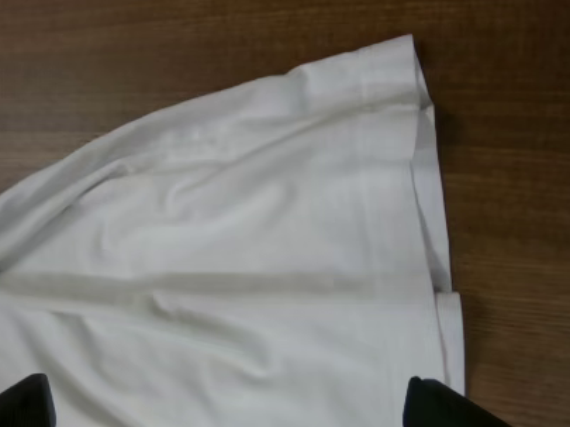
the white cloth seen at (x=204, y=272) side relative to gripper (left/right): left
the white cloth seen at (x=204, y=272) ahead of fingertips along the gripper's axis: 15 centimeters
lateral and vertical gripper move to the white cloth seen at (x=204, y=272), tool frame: 2 centimeters to the left, 5 centimeters down
